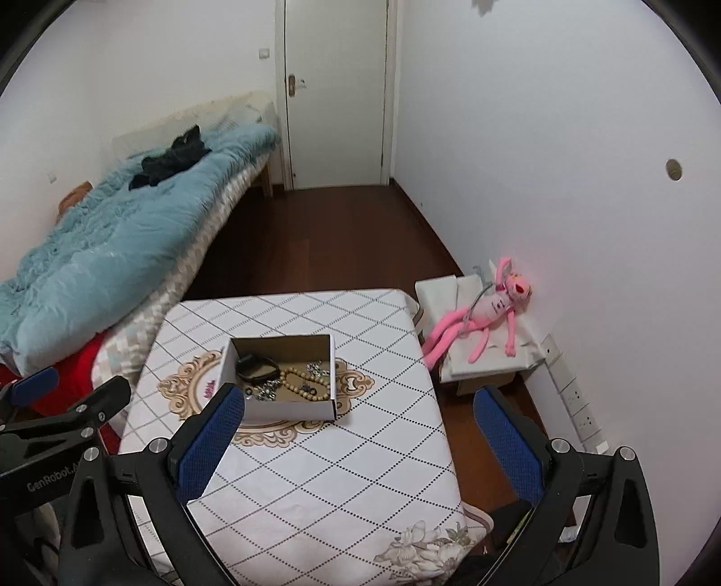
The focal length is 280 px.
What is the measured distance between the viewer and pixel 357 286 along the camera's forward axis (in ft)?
4.44

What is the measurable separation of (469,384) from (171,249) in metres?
0.98

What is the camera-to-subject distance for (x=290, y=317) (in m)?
0.57

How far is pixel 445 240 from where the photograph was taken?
144.0cm

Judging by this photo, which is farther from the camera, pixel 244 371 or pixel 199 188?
pixel 199 188

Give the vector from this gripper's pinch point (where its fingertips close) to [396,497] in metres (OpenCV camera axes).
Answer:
(0.052, 0.230, 0.191)

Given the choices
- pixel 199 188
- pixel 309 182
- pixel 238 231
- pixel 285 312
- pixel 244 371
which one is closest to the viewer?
pixel 244 371

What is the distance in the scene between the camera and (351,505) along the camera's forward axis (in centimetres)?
31.2

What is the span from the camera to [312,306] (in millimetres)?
592

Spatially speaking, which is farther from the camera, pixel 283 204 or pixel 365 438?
pixel 283 204

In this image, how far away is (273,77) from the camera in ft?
5.00

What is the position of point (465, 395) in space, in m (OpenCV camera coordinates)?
(0.387, 0.319, 0.913)

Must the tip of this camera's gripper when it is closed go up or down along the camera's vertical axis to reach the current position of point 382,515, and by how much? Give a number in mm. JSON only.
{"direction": "down", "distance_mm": 249}

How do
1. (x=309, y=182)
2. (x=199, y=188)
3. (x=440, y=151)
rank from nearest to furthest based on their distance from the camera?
(x=199, y=188), (x=440, y=151), (x=309, y=182)

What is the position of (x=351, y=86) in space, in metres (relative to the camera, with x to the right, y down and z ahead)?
(-0.050, -1.733, 1.688)

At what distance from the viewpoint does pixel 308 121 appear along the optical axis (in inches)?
73.27

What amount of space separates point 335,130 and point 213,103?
3.456 feet

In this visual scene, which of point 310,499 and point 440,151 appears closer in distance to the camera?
point 310,499

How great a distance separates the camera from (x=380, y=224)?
1.82 meters

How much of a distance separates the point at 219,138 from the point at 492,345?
200.2cm

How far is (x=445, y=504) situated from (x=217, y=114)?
2.48 m

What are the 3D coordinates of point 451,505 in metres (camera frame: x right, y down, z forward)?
(0.132, 0.283, 0.304)

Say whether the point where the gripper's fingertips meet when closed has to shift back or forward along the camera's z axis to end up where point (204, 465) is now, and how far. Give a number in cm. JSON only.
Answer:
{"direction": "back", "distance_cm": 6.0}

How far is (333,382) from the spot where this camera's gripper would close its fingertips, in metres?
0.26

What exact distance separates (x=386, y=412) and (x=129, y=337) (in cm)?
58.7

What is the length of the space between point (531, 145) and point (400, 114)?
1.51m

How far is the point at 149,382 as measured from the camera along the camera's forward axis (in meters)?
0.43
